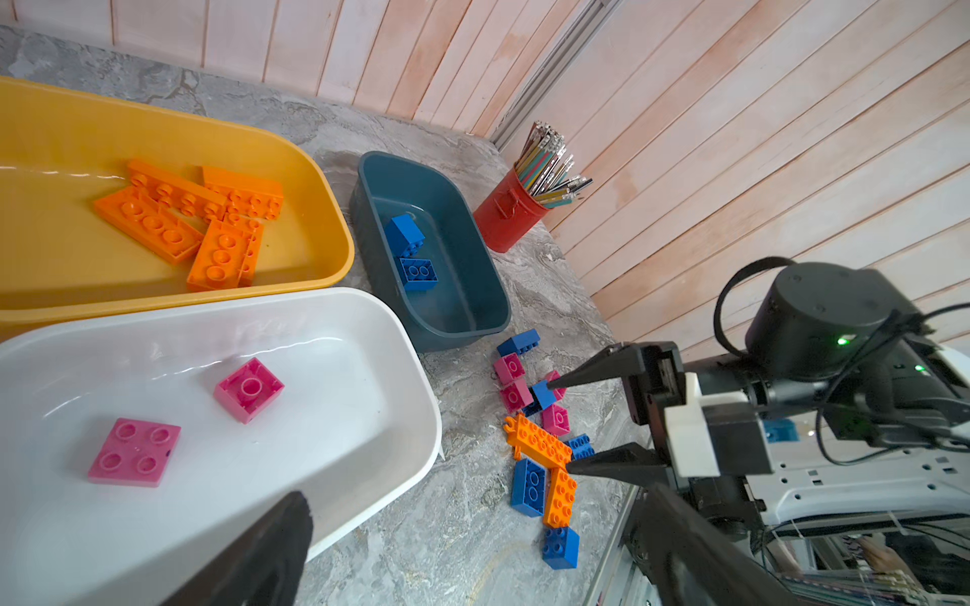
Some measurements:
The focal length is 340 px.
**How big is the gap between the gripper tips and the white container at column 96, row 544, in m?**
0.245

**What side-to-side motion aligns the claw with the blue brick at column 530, row 474, in m?**
right by 0.069

**Which direction and how far sideways to align the fingertips with the yellow tub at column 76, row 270, in m?**
left by 0.277

**Estimate the distance from the camera to the yellow tub. (Unit: m)**
0.238

